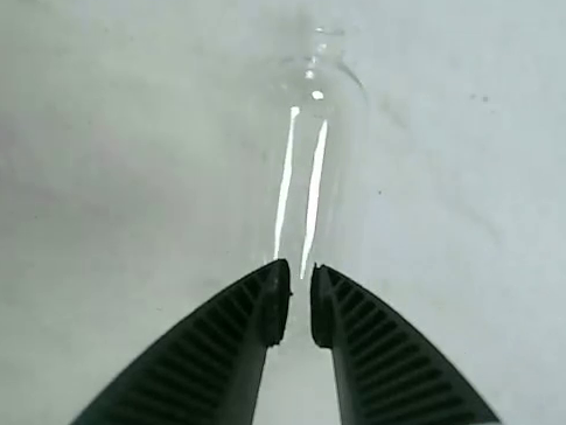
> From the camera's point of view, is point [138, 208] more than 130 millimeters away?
Yes
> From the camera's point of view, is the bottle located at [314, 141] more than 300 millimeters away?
No
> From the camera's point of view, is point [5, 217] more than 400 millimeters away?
No
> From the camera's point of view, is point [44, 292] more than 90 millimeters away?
Yes
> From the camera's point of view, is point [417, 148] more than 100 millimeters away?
Yes
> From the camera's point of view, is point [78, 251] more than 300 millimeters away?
No
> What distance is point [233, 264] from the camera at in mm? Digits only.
213
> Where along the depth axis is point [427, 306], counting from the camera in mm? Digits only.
204
